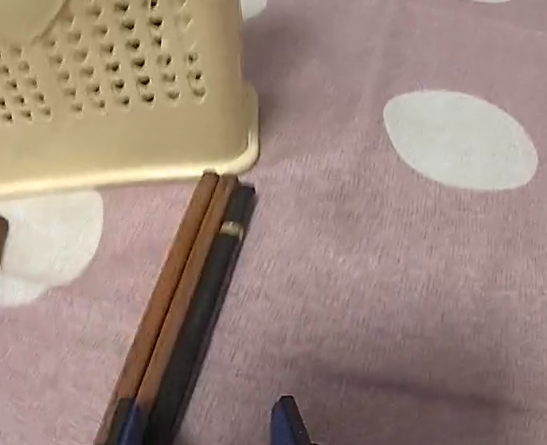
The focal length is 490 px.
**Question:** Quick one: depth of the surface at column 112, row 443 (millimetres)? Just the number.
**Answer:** 89

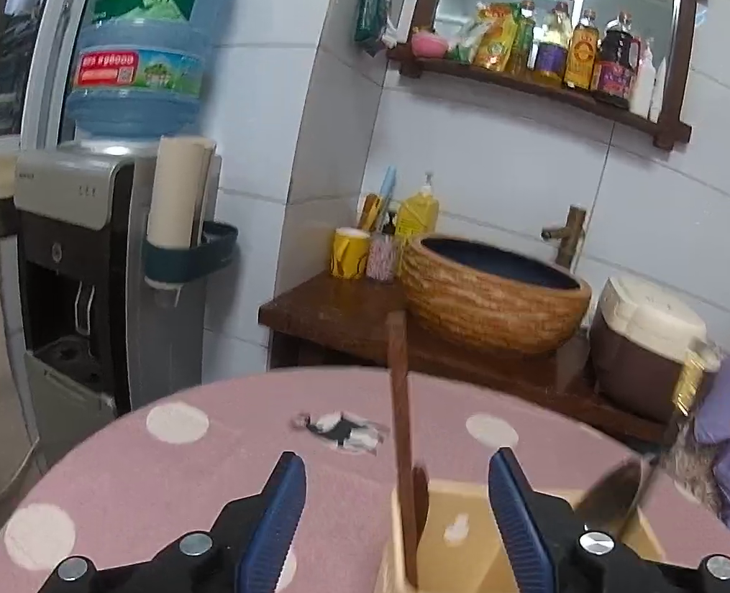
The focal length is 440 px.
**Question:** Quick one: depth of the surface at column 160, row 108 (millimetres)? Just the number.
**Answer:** 640

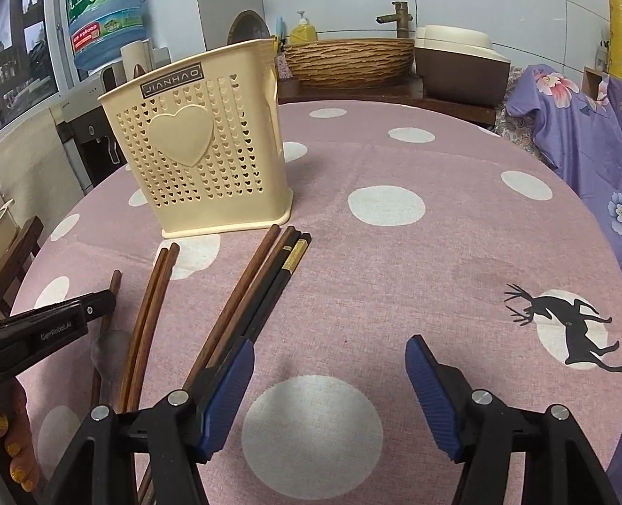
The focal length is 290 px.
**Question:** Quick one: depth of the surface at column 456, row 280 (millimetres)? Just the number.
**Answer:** 179

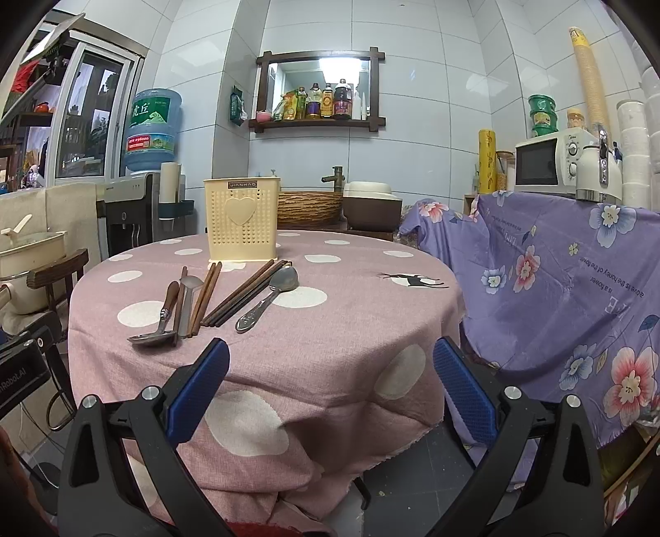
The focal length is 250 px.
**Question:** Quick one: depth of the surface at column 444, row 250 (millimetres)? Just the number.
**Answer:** 856

